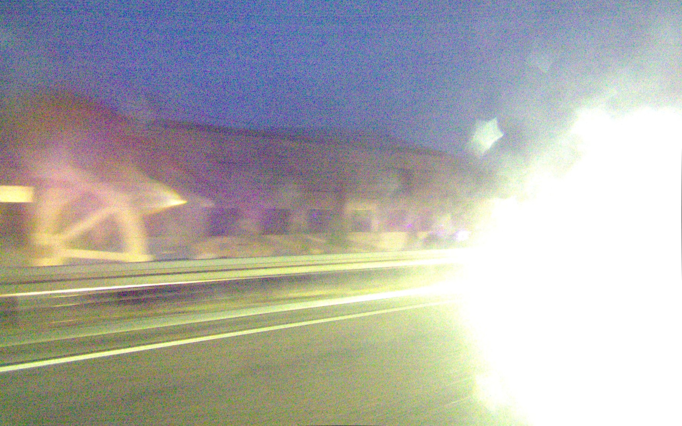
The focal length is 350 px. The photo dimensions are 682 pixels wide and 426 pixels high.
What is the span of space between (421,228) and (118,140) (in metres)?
33.5

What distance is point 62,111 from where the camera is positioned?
28.6 metres

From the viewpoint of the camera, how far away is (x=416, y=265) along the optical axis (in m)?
7.61

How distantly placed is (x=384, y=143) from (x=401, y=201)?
23.0 feet

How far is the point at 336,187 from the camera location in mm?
38754

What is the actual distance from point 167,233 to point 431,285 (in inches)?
1160

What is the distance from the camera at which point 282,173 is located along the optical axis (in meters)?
36.0

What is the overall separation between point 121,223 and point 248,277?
96.4 feet

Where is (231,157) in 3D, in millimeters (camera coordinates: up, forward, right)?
(5360, 33454, -10766)

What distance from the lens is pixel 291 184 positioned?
119 feet

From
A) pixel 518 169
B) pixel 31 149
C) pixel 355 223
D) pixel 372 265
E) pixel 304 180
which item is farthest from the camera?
pixel 518 169

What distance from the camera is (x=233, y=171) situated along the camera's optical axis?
110 ft

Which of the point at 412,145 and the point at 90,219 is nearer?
the point at 90,219

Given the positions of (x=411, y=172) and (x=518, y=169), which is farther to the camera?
(x=518, y=169)

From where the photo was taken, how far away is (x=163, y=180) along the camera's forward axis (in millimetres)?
30876

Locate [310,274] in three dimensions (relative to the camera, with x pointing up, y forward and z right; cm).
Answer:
(-102, 629, -59)

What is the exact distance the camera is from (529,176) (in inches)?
2223

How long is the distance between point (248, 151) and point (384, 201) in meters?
16.7

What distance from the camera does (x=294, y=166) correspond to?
119ft

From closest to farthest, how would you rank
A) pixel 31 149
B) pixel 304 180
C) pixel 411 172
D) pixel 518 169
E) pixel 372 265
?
pixel 372 265 < pixel 31 149 < pixel 304 180 < pixel 411 172 < pixel 518 169

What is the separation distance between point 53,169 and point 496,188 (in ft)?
199

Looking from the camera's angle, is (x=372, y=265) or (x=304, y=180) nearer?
(x=372, y=265)

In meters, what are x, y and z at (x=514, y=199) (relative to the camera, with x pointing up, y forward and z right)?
(2.36, 52.86, 25.86)
